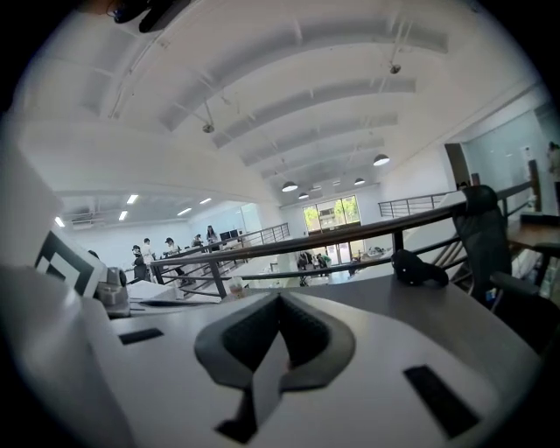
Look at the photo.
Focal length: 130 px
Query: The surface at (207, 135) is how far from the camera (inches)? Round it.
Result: Approximately 113 in.
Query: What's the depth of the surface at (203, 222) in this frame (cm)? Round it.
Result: Estimated at 580 cm.
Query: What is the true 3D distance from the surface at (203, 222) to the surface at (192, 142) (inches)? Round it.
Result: My estimate is 157 in.
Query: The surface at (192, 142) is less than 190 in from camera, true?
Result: yes
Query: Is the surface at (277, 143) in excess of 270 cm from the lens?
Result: yes
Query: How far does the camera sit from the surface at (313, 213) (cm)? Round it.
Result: 687 cm.
